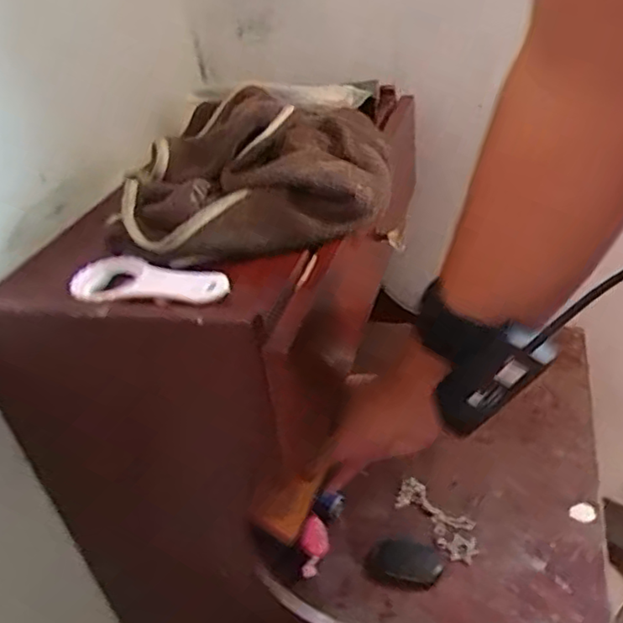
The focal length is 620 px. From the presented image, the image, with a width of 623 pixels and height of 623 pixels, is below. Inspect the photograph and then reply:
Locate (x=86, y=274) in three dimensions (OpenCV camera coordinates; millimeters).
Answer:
(-139, -23, 384)

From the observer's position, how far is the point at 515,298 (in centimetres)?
33.7

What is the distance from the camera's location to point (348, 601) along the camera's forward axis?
0.50 meters

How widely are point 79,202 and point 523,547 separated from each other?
461mm

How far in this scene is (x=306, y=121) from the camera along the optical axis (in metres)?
0.43

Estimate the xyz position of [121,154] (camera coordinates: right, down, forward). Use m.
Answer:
(-0.172, -0.141, 0.562)

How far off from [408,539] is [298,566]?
0.319 feet

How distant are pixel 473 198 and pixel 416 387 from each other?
0.533 feet

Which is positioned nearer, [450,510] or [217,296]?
[217,296]

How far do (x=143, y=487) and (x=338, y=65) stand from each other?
0.43m

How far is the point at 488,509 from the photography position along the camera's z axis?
0.54m

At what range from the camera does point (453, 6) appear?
24.26 inches

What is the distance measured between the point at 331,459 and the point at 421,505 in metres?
0.14

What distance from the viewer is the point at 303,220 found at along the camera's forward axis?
38.7 centimetres

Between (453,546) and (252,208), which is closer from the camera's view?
(252,208)

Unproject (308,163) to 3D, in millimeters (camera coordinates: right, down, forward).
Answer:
(-2, -94, 396)

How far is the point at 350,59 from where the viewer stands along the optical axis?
2.016 ft

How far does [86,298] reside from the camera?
14.25 inches

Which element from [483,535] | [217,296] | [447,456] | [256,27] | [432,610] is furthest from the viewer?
[256,27]

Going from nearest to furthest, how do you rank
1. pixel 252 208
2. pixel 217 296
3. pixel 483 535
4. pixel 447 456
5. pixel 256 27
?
pixel 217 296 < pixel 252 208 < pixel 483 535 < pixel 447 456 < pixel 256 27

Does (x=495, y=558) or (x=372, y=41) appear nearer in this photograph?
(x=495, y=558)

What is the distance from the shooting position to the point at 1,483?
46.4 centimetres

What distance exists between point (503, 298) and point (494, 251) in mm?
26
